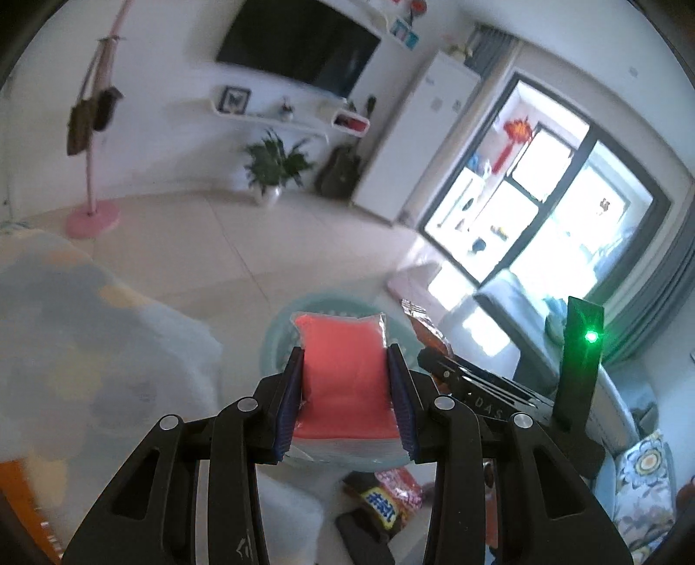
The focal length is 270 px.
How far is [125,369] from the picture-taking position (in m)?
0.122

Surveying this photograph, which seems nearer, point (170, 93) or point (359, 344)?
point (359, 344)

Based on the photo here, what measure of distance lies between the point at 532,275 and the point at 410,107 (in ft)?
7.641

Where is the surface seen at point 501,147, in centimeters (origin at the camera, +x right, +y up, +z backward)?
(206.2, 188.3, -276.8)

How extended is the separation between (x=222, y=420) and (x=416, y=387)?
6.6cm

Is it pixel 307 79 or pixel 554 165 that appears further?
pixel 554 165

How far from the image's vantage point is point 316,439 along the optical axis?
0.102 meters

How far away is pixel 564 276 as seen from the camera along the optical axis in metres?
2.424

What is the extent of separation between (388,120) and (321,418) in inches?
100.58

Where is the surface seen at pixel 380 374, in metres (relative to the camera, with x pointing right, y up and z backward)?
(0.015, -0.038, -0.114)

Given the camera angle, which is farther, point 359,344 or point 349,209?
point 349,209

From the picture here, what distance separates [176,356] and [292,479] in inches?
13.61

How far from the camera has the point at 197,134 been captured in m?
1.216

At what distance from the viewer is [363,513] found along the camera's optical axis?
351 millimetres

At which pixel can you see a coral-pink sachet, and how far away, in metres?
[342, 373], 0.112 metres

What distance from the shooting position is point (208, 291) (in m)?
1.038

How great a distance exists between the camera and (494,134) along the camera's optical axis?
8.900 ft

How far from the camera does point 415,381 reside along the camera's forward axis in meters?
0.092

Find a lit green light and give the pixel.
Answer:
(589, 337)
